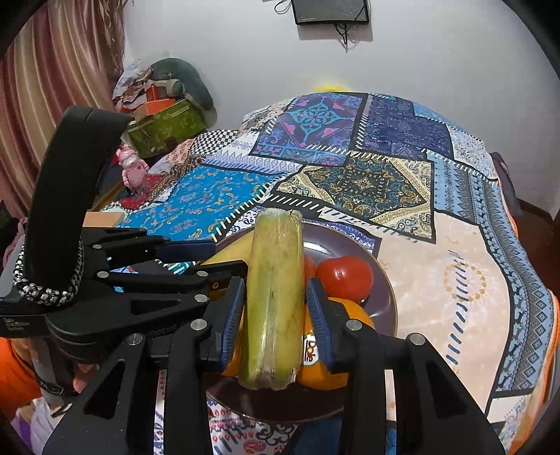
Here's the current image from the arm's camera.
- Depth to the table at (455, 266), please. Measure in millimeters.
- 167 mm
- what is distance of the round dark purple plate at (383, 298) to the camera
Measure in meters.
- 0.169 m
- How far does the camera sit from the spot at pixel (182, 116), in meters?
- 1.273 m
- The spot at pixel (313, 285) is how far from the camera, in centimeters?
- 10.8 cm
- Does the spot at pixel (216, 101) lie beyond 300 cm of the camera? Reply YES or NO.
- NO
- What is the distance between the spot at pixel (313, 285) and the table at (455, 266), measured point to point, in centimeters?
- 18.2 cm
